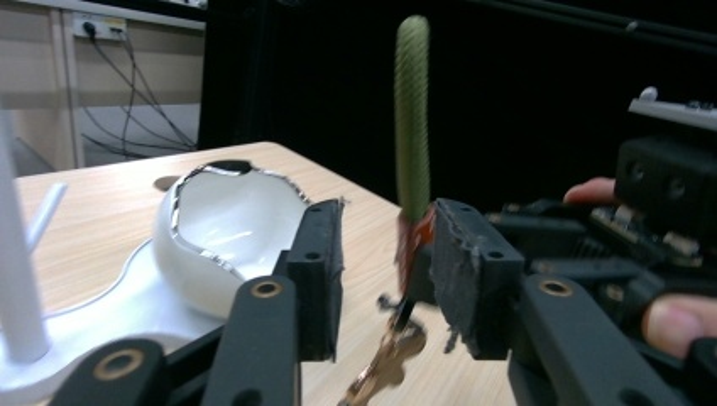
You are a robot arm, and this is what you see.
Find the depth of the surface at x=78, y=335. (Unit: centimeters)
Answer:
24.9
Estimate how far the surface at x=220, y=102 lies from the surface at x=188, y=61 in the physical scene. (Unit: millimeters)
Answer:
510
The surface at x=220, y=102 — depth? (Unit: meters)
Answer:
1.392
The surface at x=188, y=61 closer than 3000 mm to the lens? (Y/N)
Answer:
Y
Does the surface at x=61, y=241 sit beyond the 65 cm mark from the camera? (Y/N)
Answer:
N
